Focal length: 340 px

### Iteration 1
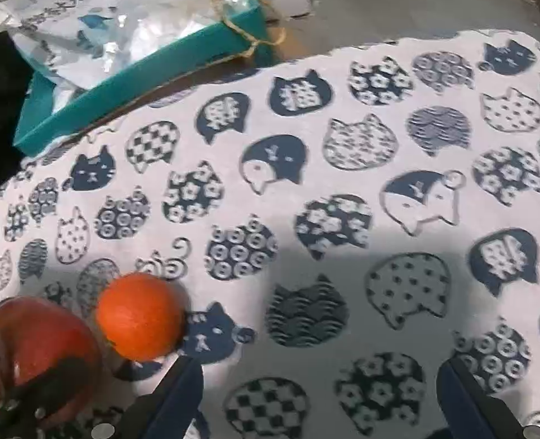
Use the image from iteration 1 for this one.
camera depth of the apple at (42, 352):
125 mm
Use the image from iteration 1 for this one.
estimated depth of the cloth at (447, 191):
169 mm

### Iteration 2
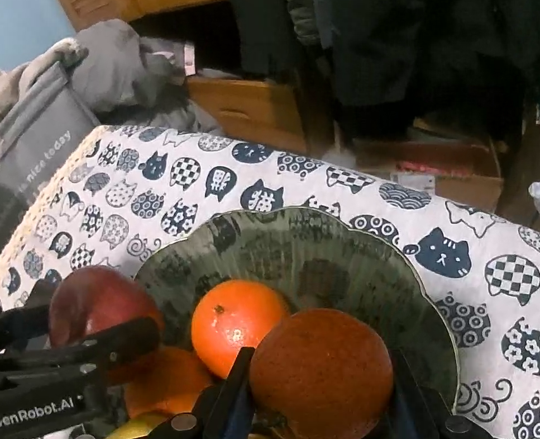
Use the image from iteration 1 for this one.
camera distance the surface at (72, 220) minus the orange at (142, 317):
75 mm
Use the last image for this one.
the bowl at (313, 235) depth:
258 mm

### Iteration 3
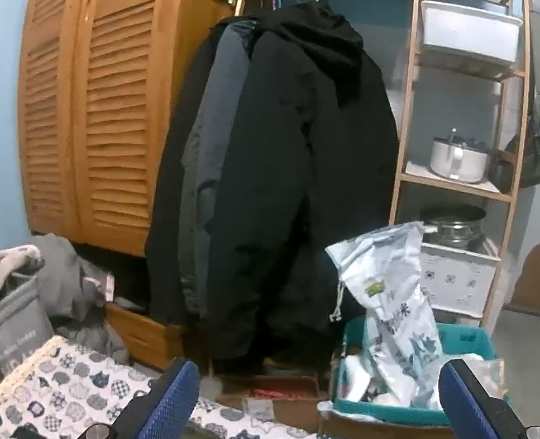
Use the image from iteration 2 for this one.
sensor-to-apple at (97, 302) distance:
162 mm
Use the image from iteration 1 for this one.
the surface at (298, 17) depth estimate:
972 mm
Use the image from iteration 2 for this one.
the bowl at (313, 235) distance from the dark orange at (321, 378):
179 mm
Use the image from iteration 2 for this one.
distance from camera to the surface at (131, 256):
324 mm
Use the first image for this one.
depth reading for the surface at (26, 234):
237 mm
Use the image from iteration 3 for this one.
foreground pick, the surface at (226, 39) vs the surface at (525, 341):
The surface at (226, 39)
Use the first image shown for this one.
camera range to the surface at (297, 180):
195 mm
